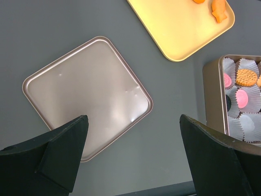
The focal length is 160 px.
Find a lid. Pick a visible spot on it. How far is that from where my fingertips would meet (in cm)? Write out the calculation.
Where the fingertips would meet: at (133, 118), depth ≈ 14.9 cm
Lid: at (85, 102), depth ≈ 30.9 cm
Forward = object depth - fingertip depth = 30.9 - 14.9 = 16.0 cm
Right of the fingertips ≈ -9.2 cm
Down from the fingertips ≈ -1.1 cm
Total distance = √(forward² + right² + down²) = √(16.0² + (-9.2)² + (-1.1)²) = 18.5 cm
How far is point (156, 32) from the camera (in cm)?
35.3
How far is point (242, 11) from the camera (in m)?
0.409
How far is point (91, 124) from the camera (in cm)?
30.7
